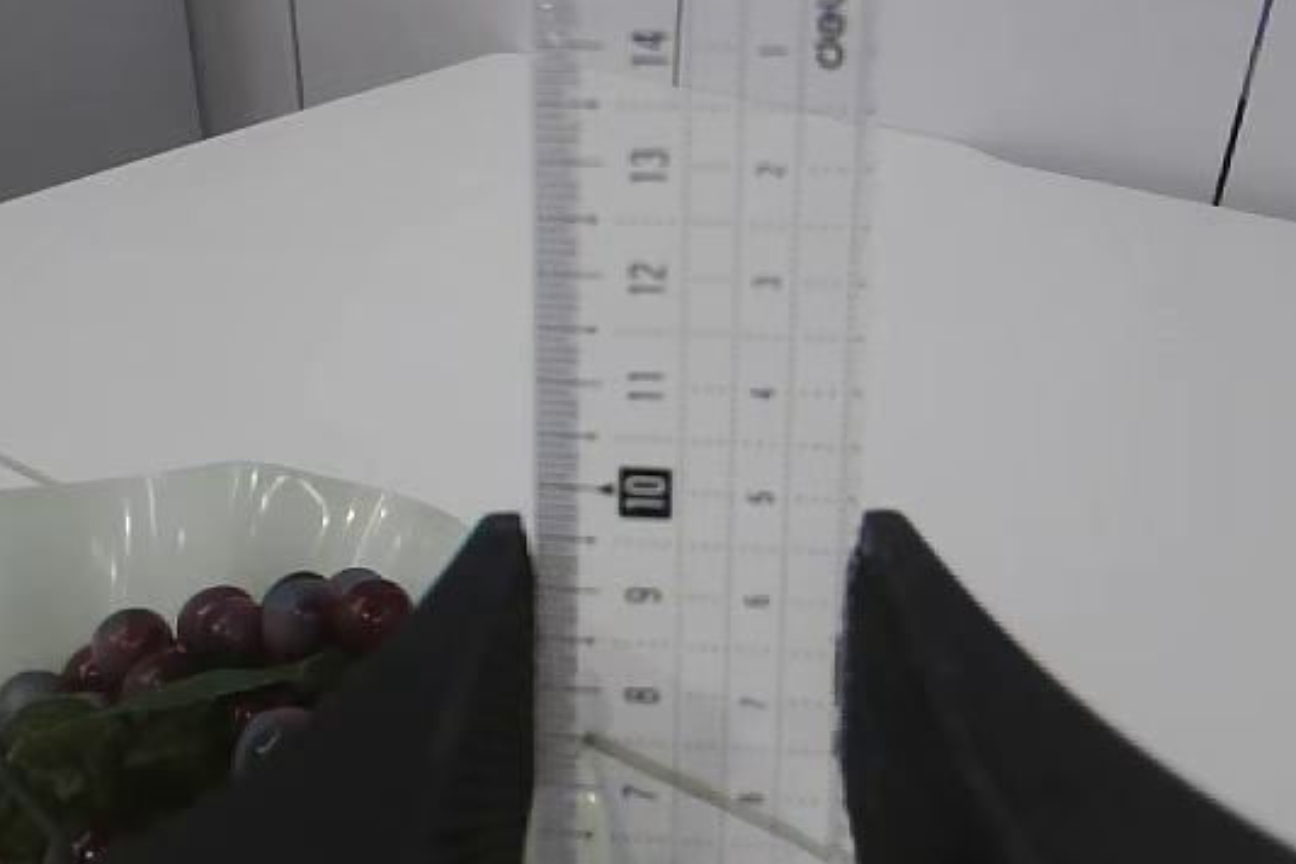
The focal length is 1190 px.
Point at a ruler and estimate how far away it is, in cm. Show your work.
Pixel: (705, 1)
Opposite edges: (537, 394), (860, 394)
Size in the image = 860 - 537 = 323 px
Real size ≈ 2.9 cm
Distance from the camera = focal length × real size / size in the image = 1190 × 2.9 / 323 = 10.7 cm
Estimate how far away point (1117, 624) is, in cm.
38.7
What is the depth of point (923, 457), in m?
0.472
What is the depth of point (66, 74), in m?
1.153
